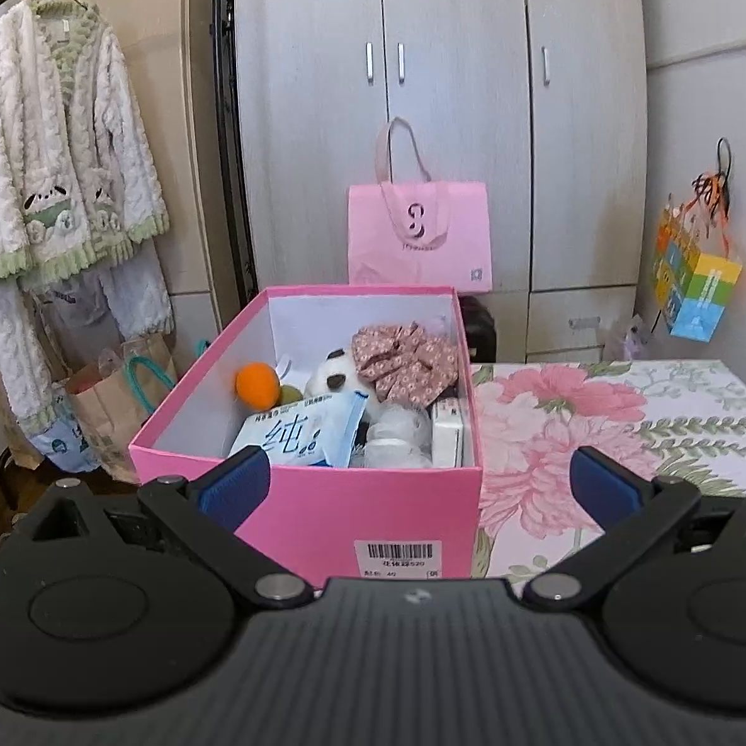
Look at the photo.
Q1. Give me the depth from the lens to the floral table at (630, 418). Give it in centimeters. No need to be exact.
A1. Approx. 44 cm.

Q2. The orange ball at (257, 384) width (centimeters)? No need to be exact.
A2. Approx. 4 cm.

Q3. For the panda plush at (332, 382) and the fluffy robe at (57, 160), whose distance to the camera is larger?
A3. The fluffy robe.

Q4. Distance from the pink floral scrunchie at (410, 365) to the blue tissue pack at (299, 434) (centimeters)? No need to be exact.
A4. Approx. 11 cm.

